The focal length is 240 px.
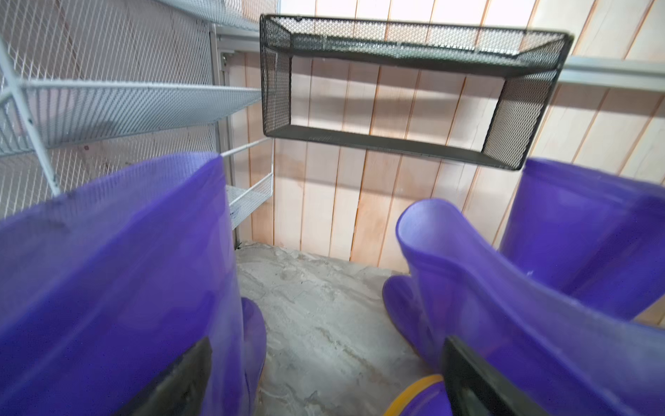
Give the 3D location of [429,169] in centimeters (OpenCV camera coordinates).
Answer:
(17.7, -6.6, 44.5)

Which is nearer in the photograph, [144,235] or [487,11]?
[144,235]

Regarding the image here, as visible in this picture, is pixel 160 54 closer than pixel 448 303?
No

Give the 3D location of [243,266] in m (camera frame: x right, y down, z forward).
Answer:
(-0.179, 0.110, 0.470)

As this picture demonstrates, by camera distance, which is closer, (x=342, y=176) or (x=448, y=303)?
(x=448, y=303)

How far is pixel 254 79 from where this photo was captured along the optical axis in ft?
1.41

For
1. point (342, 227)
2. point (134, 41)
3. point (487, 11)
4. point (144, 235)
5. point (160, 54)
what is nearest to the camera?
point (144, 235)

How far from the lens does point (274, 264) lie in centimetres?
48.6

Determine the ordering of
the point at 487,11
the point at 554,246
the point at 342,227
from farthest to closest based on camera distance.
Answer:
the point at 342,227 → the point at 487,11 → the point at 554,246

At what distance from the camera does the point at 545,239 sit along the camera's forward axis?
26.5 cm

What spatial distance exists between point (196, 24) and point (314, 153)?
0.850ft

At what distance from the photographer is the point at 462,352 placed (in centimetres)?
8.1

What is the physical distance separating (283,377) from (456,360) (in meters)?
0.28

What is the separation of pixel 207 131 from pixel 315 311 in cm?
34.6

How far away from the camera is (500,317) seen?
0.12 m

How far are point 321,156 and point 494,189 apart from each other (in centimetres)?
32.5

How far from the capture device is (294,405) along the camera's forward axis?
0.890 feet

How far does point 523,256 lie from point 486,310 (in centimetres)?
20.2

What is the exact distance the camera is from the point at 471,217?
1.533 ft

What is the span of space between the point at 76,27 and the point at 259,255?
39.6 centimetres

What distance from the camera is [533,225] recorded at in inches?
10.78

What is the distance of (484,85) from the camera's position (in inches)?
15.24

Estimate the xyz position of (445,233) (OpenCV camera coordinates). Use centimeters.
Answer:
(8.0, 1.7, 17.1)
